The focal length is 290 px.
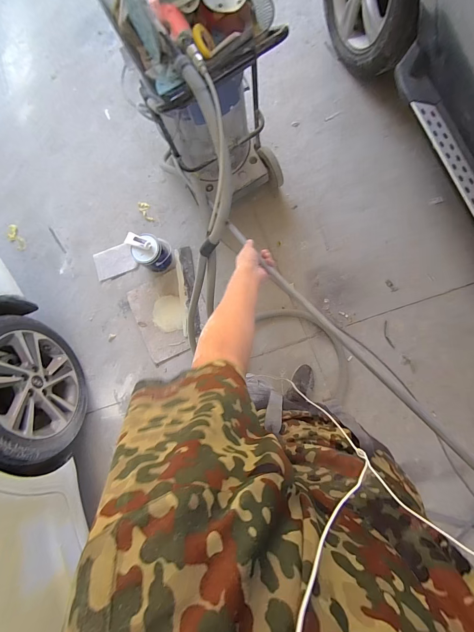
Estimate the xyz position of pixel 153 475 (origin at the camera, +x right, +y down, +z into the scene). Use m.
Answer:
(-0.055, 0.105, 0.190)

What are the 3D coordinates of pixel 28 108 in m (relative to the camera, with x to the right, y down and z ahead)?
(-1.196, -1.189, 1.655)

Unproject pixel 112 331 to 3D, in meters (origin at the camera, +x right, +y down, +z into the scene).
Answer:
(-0.634, 0.077, 1.468)

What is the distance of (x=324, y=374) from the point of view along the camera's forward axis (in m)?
1.327

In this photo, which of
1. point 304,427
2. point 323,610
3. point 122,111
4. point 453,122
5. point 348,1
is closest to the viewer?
point 323,610

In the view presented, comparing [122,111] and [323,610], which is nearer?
[323,610]

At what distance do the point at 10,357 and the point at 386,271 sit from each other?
1.636 metres

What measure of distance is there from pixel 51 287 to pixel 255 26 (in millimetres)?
1384

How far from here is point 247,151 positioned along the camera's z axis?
1.333m

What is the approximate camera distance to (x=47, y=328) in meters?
1.331

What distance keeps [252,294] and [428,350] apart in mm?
1142

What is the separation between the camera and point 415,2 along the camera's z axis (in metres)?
1.002

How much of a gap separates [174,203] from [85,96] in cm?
84.4

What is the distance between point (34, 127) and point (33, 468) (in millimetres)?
1773

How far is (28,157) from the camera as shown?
162.8 cm

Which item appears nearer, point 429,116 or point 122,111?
point 429,116

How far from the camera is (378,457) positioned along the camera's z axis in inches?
20.20

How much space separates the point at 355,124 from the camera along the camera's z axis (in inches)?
55.18

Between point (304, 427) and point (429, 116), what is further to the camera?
point (429, 116)

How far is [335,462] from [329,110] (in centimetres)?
163.9

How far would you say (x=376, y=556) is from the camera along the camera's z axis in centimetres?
20.9

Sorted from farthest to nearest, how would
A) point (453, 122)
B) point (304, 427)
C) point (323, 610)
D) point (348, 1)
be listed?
point (348, 1)
point (453, 122)
point (304, 427)
point (323, 610)

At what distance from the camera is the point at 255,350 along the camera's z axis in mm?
1363
